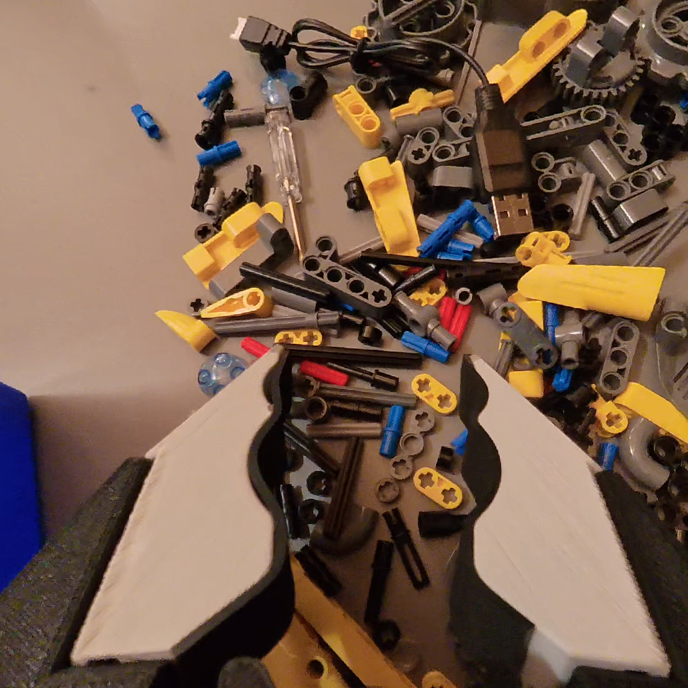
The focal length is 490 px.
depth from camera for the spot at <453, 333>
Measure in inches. About 6.0 inches.
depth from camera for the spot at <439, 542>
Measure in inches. About 5.3 inches.
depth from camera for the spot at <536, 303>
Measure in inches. About 5.8 inches.
